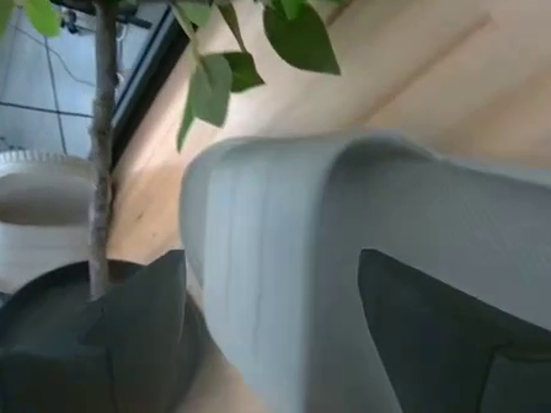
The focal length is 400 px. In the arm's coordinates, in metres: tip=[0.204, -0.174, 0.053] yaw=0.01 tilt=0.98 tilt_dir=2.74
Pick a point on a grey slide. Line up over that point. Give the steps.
Grey slide: pixel (498, 246)
Spot straight below the gripper: (294, 260)
Error right in the picture ≈ 0.027 m
Error up in the picture ≈ 0.002 m
Picture right, in the arm's axes = (cos(yaw), sin(yaw)) = (cos(0.01), sin(0.01)) = (1.000, 0.010)
Picture up, in the arm's axes = (-sin(yaw), cos(yaw)) = (-0.010, 1.000)
Move = error right × picture right + error up × picture up = 0.027 × (1.000, 0.010) + 0.002 × (-0.010, 1.000) = (0.027, 0.002) m
Goal = tip + move = (0.204, -0.174) + (0.027, 0.002) = (0.231, -0.172) m
Length of the move = √(0.027² + 0.002²) = 0.027 m
Lined up before the move (within 0.02 m)? 0.027 ≥ 0.02, so no
